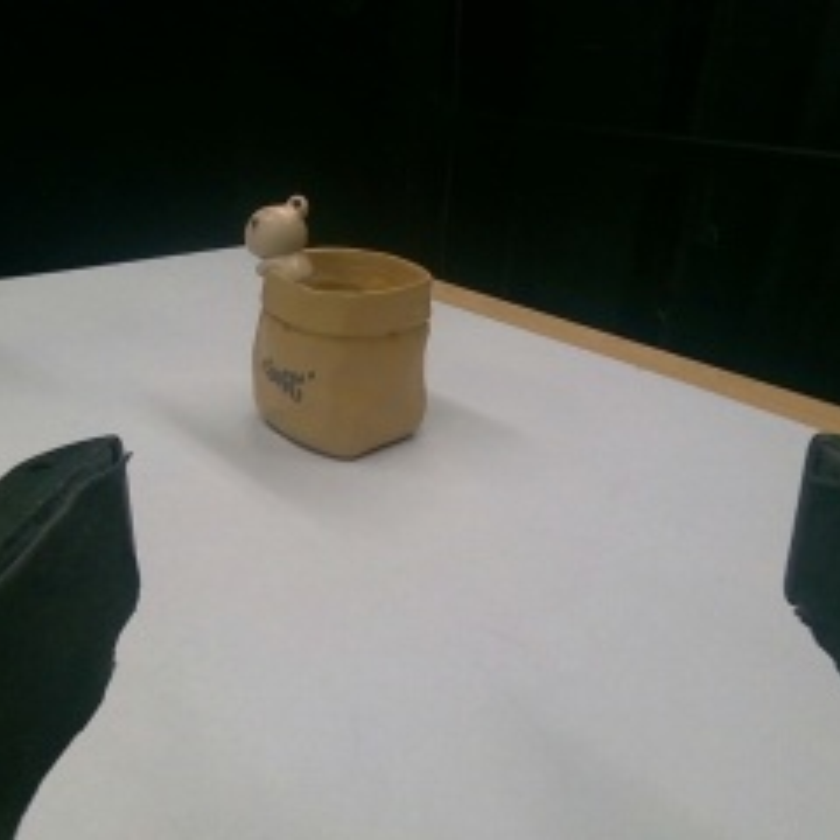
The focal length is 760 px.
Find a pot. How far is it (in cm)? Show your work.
Position in the image: (344, 351)
Endpoints: (253, 353), (425, 353)
Span in pixels = 425 - 253 = 172 px
Physical span ≈ 7.8 cm
Depth = focal length * physical span / span in pixels = 760 * 7.8 / 172 = 34.5 cm
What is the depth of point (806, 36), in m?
1.431
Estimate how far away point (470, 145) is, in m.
1.611
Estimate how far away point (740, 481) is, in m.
0.342
